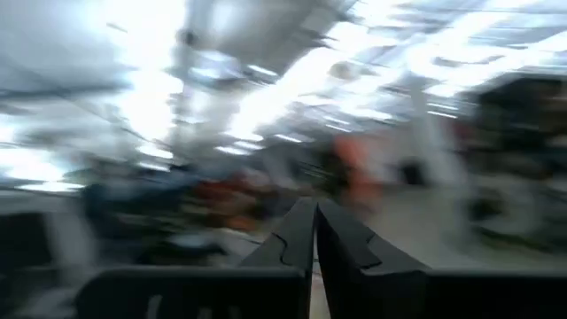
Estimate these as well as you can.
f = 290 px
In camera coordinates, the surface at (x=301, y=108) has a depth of 3.90 m.
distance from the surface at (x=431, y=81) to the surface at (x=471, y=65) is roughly 0.45 m
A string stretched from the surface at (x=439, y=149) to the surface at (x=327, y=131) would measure 1.58 m.
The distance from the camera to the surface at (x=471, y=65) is 3.26 m.
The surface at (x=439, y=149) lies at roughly 3.25 m from the camera.
